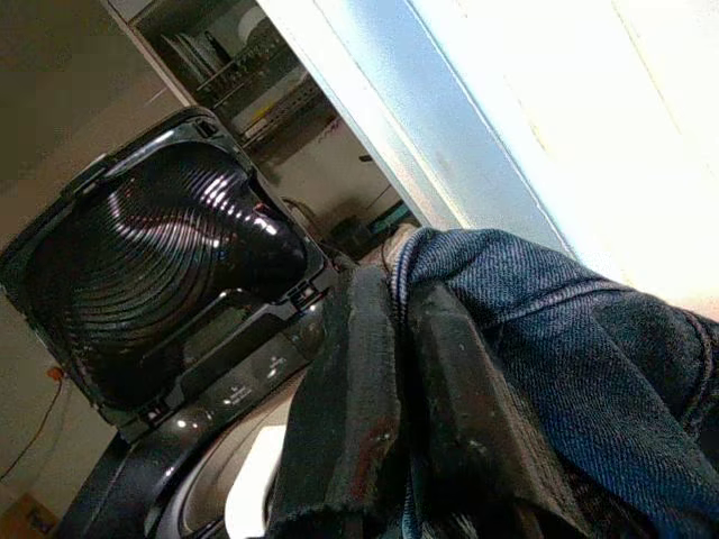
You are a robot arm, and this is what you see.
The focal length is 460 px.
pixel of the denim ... (561, 359)
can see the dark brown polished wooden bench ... 0
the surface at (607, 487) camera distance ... 74 mm
